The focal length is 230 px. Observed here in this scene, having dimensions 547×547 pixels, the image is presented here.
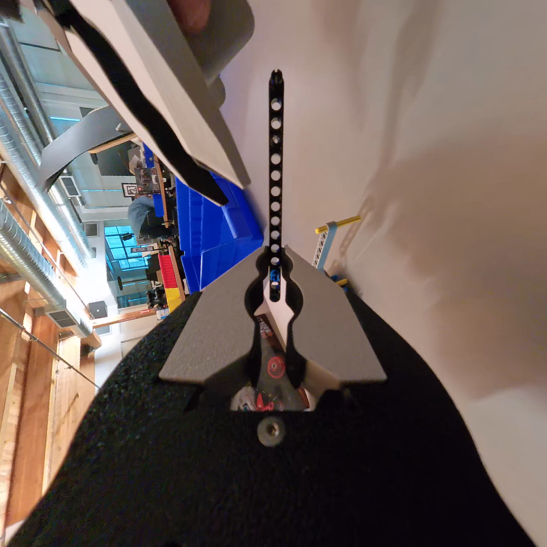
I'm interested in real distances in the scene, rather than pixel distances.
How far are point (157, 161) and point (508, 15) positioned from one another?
348.2cm

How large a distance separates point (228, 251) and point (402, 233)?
246 millimetres

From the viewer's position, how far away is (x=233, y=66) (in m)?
0.368

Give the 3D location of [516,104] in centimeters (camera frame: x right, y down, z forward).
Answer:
(11.2, -7.8, 10.6)

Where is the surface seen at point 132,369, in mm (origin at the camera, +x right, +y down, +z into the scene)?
(-41, 28, 67)

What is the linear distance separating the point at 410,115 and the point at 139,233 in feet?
11.936

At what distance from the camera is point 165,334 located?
0.254 ft

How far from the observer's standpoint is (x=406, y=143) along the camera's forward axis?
0.497 feet

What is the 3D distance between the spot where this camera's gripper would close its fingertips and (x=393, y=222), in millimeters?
93

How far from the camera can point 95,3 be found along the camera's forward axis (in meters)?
0.072

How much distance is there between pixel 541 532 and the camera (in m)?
0.124

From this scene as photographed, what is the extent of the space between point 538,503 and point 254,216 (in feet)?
1.281

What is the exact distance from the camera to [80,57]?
115 mm

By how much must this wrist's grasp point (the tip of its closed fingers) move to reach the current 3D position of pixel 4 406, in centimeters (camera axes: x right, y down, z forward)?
(-373.1, 186.1, 303.6)

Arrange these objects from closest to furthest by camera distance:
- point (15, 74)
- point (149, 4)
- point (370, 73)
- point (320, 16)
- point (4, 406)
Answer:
point (149, 4)
point (370, 73)
point (320, 16)
point (4, 406)
point (15, 74)

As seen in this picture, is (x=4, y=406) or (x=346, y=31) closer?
(x=346, y=31)

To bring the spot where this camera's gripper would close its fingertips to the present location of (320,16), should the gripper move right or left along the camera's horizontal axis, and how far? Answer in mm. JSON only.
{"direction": "right", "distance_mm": 40}

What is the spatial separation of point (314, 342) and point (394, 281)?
130 mm

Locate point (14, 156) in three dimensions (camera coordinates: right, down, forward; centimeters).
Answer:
(-477.0, -215.0, 422.9)

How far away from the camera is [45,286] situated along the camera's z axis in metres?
3.970

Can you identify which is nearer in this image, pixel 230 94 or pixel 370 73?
pixel 370 73

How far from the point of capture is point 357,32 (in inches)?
6.67

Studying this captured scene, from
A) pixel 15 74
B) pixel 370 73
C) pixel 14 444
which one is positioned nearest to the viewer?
pixel 370 73

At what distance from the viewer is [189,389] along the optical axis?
62 mm

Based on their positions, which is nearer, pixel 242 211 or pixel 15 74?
pixel 242 211

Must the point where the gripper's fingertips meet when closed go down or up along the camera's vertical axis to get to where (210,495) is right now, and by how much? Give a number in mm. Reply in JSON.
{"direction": "down", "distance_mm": 54}

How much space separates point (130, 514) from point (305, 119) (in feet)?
0.934
